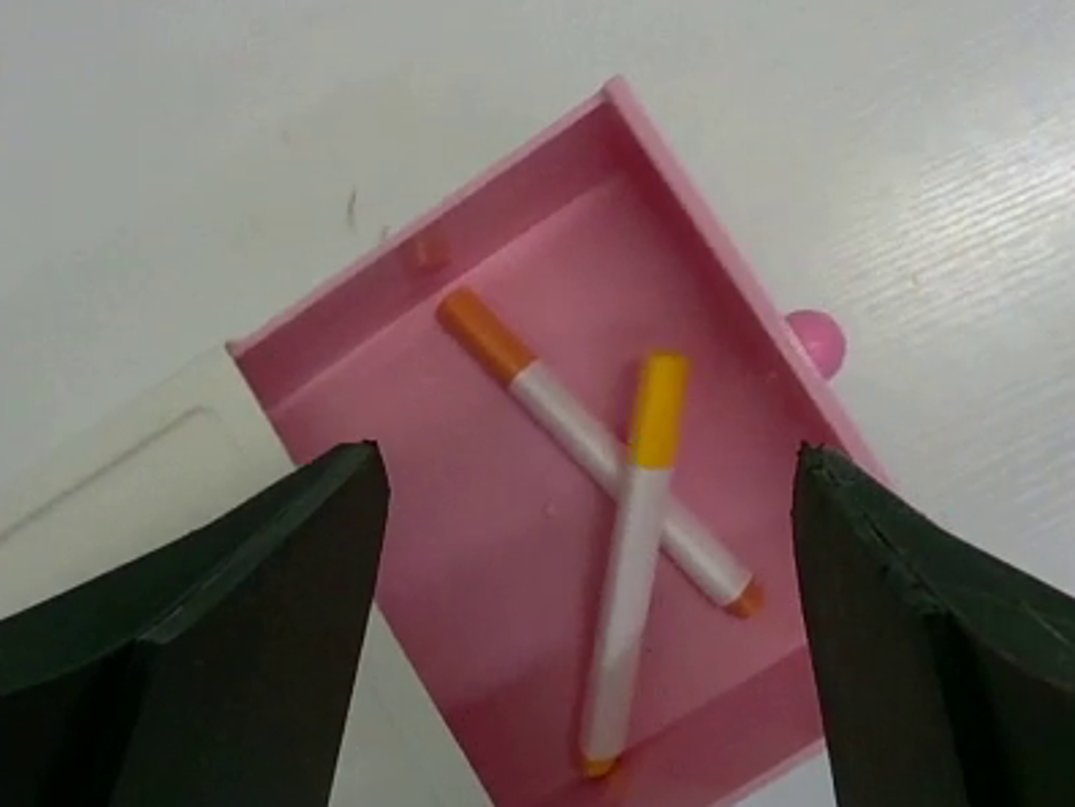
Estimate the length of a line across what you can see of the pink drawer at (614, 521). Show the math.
True size ≈ 14.8 cm
Edges: (426, 219), (771, 772)
Size in pixels = √((771 − 426)² + (772 − 219)²) = 652 px
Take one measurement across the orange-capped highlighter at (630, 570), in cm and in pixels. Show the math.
True size ≈ 12.0 cm
Edges: (595, 777), (668, 353)
Size in pixels = √((668 − 595)² + (777 − 353)²) = 430 px
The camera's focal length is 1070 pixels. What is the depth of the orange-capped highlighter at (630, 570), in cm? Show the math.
Depth = focal length × true size ÷ size in pixels = 1070 × 12.0 ÷ 430 = 29.9 cm
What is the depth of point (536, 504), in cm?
30.4
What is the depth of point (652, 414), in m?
0.292
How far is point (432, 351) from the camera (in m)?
0.309
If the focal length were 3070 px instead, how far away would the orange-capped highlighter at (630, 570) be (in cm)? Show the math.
Depth = focal length × true size ÷ size in pixels = 3070 × 12.0 ÷ 430 = 85.7 cm
